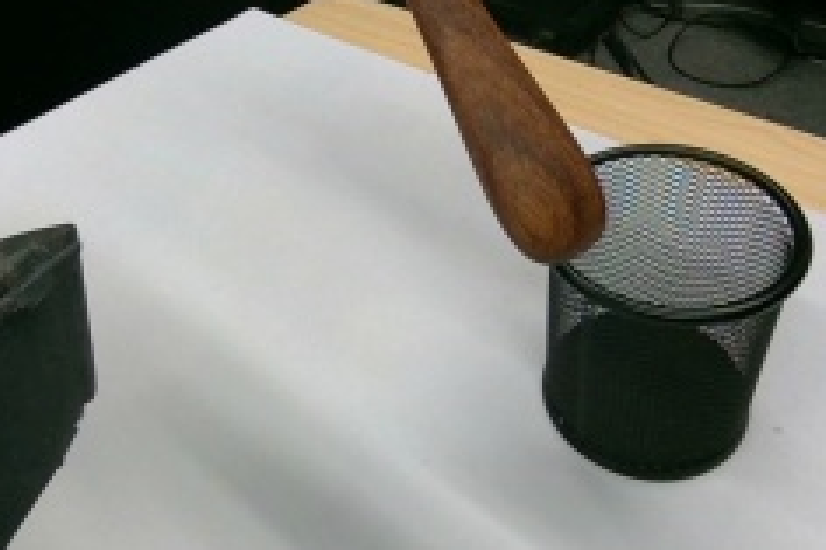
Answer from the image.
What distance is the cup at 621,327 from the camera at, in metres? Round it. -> Roughly 0.25 m.
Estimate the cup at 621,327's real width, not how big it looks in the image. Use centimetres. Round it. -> Approximately 8 cm.
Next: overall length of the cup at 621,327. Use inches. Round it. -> It measures roughly 5 in.
